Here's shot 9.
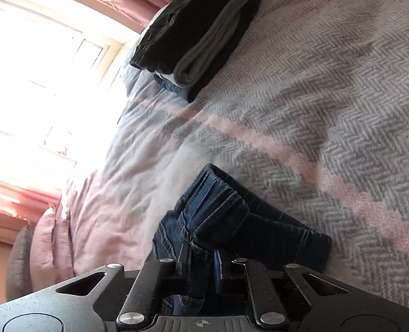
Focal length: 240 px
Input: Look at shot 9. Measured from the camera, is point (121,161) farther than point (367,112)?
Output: yes
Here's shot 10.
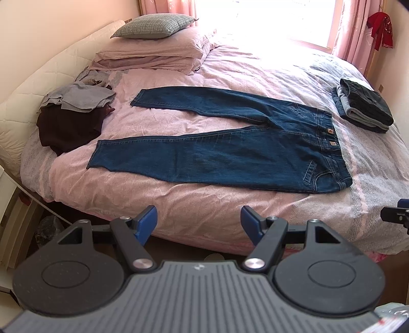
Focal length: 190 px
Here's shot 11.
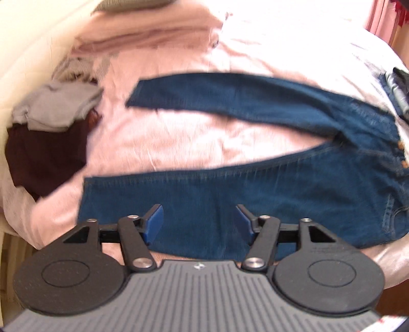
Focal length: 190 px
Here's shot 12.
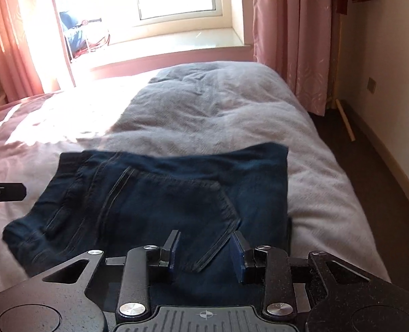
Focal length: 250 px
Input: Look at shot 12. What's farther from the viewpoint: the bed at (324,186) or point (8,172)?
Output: point (8,172)
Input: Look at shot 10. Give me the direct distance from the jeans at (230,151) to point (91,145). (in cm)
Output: roughly 49.4 cm
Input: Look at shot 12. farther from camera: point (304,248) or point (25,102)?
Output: point (25,102)
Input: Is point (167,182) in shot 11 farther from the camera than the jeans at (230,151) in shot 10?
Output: no
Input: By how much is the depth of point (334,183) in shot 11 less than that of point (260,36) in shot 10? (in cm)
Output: 102.1 cm
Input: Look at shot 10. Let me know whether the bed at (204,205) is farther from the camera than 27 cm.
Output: yes
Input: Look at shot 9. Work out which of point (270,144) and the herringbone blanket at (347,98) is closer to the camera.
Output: the herringbone blanket at (347,98)
